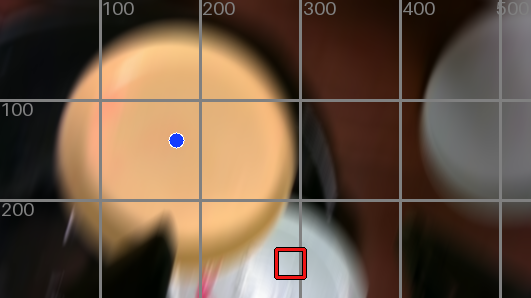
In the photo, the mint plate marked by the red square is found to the right of the gripper.
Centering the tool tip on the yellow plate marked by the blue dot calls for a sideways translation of 0.09 m to the left.
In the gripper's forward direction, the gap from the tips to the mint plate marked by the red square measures 0.12 m.
